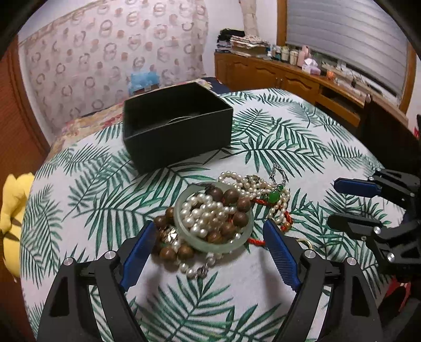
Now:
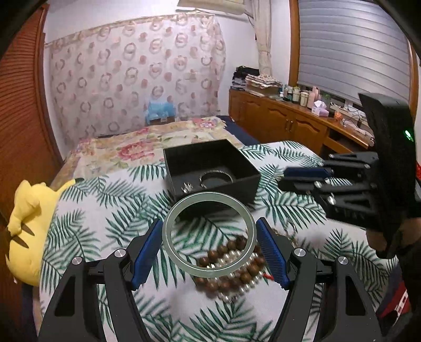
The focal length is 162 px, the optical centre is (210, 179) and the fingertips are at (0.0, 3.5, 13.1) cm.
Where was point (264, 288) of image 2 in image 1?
[244, 258]
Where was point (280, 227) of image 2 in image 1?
[264, 174]
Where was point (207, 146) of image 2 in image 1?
[173, 92]
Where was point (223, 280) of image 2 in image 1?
[183, 244]
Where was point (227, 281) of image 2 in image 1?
[189, 246]
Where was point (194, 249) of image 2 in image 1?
[153, 206]
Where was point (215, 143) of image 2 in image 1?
[183, 87]
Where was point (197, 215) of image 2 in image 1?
[160, 166]
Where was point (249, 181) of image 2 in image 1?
[219, 117]
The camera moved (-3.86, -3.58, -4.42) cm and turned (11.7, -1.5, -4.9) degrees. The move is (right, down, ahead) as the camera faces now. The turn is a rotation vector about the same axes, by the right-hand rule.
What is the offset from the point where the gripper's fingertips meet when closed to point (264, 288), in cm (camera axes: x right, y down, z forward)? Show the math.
Same point in image 1: (244, 258)
Lens distortion: too large to triangulate
Depth by eye ≈ 15.3 cm
Right of the camera ≈ 6.5 cm
Down from the camera ≈ 13.0 cm
From the fingertips = (right, down, depth) - fingertips = (6.5, 13.0, 15.3) - (0.0, 3.5, 13.1) = (6.5, 9.5, 2.2) cm
Would the fingertips close on that exact spot? no
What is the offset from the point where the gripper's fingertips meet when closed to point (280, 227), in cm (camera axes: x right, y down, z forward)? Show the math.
Same point in image 1: (264, 174)
Lens distortion: too large to triangulate
Depth by eye ≈ 22.2 cm
Right of the camera ≈ 10.6 cm
Down from the camera ≈ 7.4 cm
From the fingertips = (right, down, depth) - fingertips = (10.6, 7.4, 22.2) - (0.0, 3.5, 13.1) = (10.6, 3.9, 9.1) cm
Would the fingertips close on that exact spot? no
